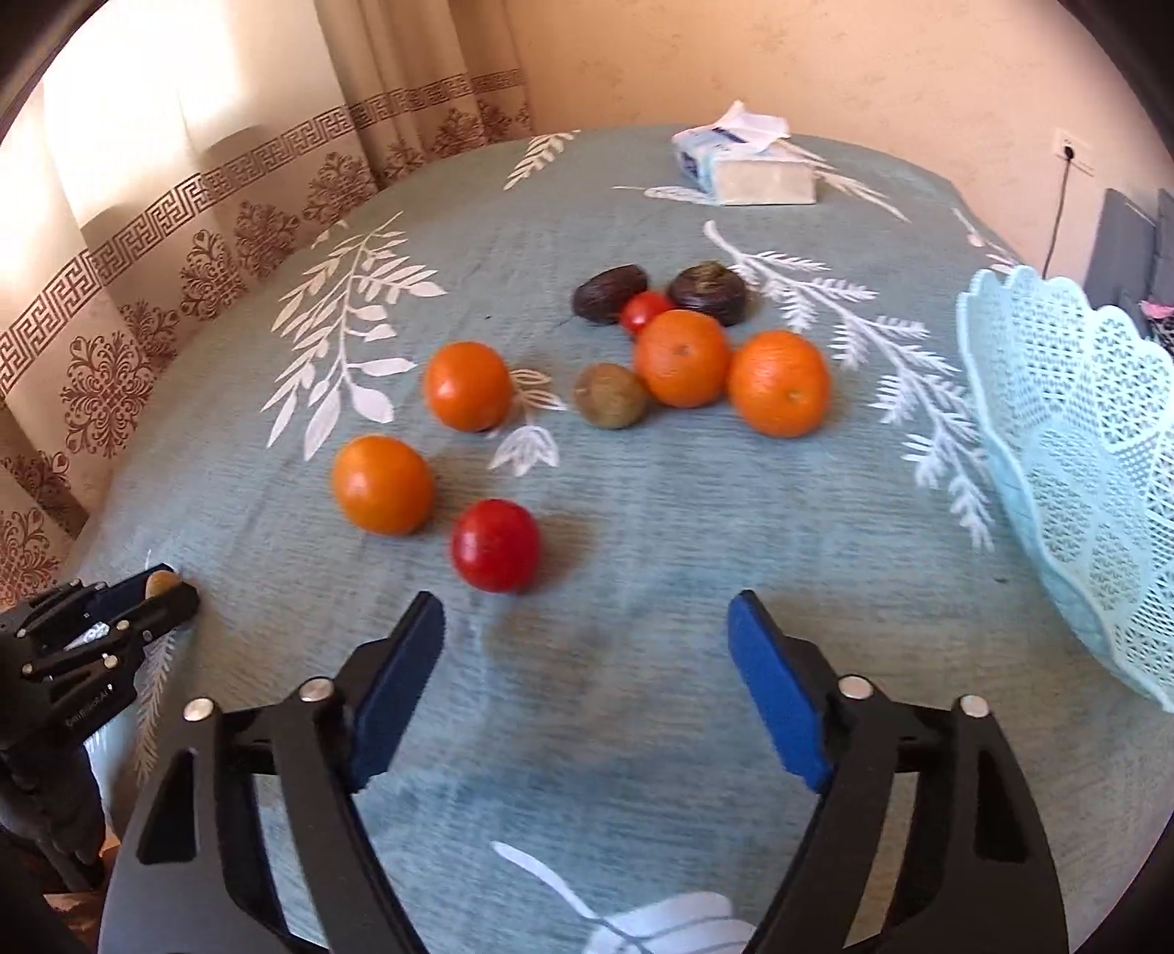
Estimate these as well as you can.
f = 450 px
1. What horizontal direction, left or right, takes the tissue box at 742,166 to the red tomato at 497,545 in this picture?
left
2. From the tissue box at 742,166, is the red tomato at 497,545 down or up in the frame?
down
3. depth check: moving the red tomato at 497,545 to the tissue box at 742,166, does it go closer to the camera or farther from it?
farther
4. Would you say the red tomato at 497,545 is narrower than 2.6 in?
yes
